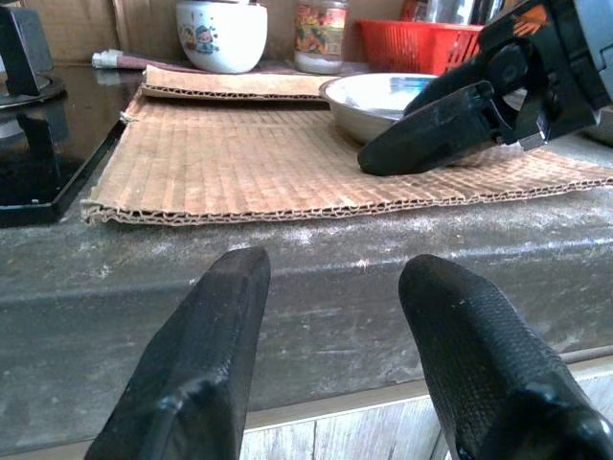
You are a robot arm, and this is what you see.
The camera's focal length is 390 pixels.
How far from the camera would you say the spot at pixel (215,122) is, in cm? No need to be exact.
27 cm from the camera.
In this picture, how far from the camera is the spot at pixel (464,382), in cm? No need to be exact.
Around 7 cm.
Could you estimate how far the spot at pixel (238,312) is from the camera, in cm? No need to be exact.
Depth: 7 cm.
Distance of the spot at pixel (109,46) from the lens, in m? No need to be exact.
About 0.55 m from the camera.
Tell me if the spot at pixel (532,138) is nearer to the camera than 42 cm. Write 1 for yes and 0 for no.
1
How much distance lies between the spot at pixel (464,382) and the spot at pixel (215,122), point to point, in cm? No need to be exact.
Approximately 25 cm.
